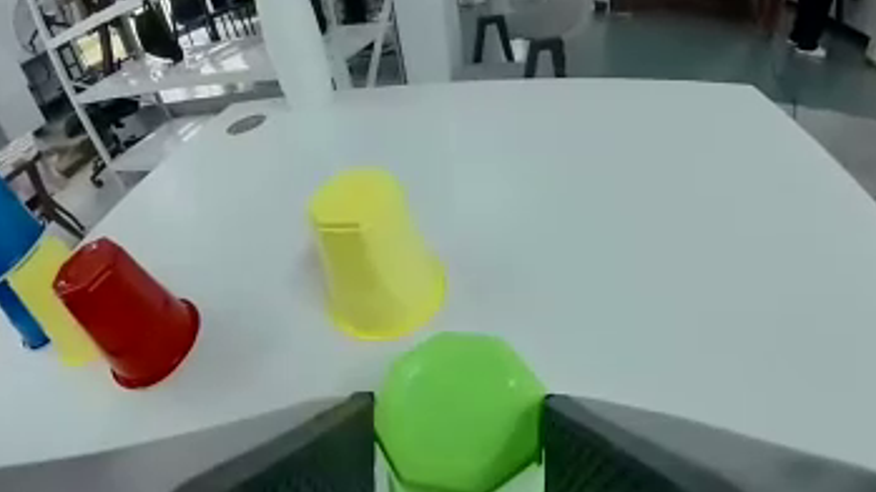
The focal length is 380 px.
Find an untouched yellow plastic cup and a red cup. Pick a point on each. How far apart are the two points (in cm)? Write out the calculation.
Untouched yellow plastic cup: at (385, 277), depth ≈ 19.3 cm
Red cup: at (134, 317), depth ≈ 17.4 cm
Offset in the image plane ≈ 15.1 cm
Depth offset = 19.3 - 17.4 = 1.9 cm
Straight-line distance = √(offset in the image plane² + depth offset²) = √(15.1² + 1.9²) = 15.2 cm
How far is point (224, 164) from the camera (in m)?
0.400
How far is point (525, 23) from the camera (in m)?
1.461
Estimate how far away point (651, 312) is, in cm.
20.7
